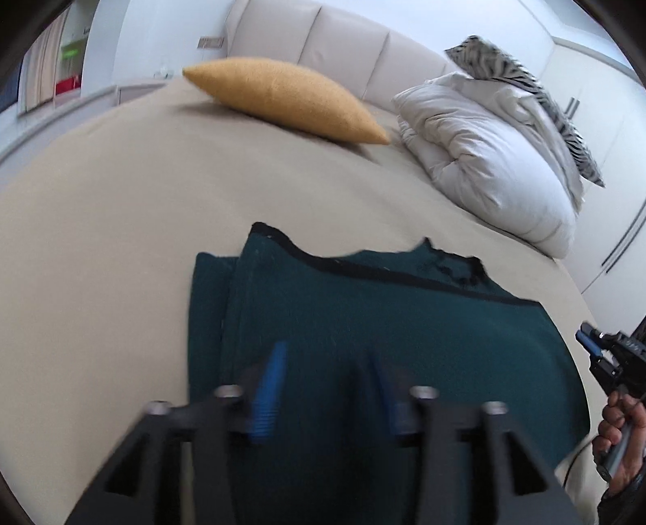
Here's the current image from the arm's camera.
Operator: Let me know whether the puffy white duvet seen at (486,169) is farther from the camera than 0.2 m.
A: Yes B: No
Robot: A
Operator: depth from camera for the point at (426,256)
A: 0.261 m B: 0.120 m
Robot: A
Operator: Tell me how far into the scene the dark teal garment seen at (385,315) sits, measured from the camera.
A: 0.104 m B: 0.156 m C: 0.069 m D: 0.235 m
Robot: B
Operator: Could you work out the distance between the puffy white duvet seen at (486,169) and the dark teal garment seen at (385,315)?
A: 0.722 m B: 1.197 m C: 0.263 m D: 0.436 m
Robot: D
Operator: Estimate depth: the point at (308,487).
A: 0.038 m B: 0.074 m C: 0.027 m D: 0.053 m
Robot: B
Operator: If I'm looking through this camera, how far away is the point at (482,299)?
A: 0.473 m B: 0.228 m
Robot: B
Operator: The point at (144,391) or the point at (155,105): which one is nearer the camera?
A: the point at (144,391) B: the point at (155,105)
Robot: A
